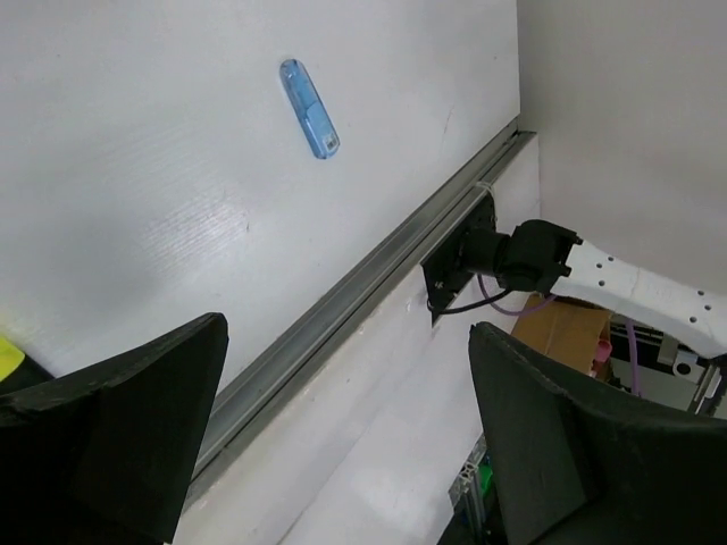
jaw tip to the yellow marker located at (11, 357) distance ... 21.0 cm
